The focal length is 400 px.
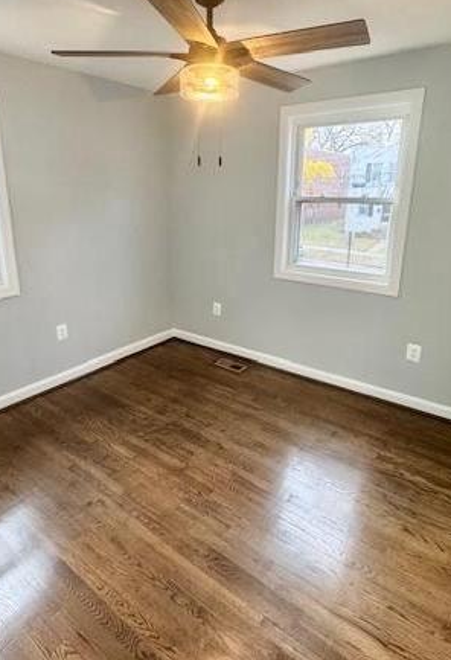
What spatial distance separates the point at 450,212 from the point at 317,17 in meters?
1.35

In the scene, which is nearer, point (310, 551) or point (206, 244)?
point (310, 551)

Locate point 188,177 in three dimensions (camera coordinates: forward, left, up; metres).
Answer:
(3.50, 0.33, 1.38)

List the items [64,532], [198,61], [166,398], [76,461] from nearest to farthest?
[198,61] → [64,532] → [76,461] → [166,398]

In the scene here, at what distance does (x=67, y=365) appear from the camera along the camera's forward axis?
330 cm

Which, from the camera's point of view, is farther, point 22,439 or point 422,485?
point 22,439

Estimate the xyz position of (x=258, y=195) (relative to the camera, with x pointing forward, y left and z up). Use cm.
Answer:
(312, -27, 109)

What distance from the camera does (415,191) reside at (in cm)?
244

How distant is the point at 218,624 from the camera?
1.54 metres

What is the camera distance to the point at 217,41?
5.00ft

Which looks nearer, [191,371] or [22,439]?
[22,439]

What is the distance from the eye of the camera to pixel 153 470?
232 cm

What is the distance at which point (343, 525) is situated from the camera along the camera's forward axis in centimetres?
195

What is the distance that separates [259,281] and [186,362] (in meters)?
0.98

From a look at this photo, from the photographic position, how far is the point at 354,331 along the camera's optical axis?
117 inches

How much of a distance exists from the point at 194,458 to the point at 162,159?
8.43ft

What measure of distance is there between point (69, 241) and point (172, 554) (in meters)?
2.27

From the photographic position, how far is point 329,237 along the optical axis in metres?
2.96

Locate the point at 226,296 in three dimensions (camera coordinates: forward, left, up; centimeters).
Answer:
(362, -1, 32)

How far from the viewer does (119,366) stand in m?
3.56

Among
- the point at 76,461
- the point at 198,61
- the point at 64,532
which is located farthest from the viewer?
the point at 76,461

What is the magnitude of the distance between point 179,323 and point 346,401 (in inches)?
73.7

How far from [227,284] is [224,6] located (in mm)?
2118
